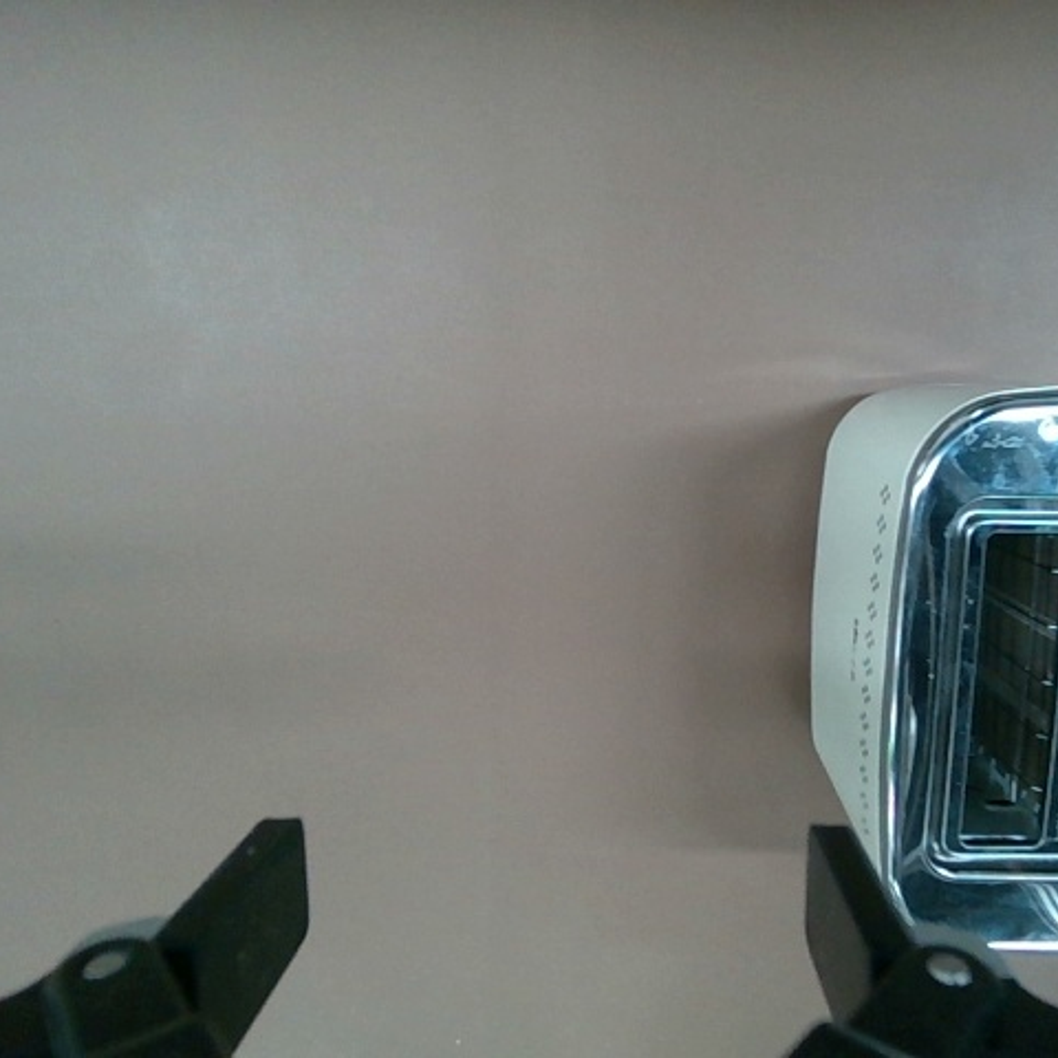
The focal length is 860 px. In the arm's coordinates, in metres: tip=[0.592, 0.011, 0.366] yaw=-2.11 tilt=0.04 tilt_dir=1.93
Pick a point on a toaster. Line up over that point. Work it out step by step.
Toaster: pixel (1056, 662)
Where the gripper would land: (613, 540)
Error right in the image: about 0.188 m
Error up in the image: about -0.025 m
Image right, in the arm's axes = (cos(yaw), sin(yaw)) = (cos(-2.11), sin(-2.11)) = (-0.513, -0.858)
Image up, in the arm's axes = (-sin(yaw), cos(yaw)) = (0.858, -0.513)
Move = error right * image right + error up * image up = 0.188 * (-0.513, -0.858) + (-0.025) * (0.858, -0.513) = (-0.118, -0.148) m
Goal = tip + move = (0.592, 0.011) + (-0.118, -0.148) = (0.474, -0.137) m
Length of the move = sqrt((-0.118)^2 + (-0.148)^2) = 0.189 m
Lined up before the move (within 0.02 m)? 0.189 >= 0.02, so no
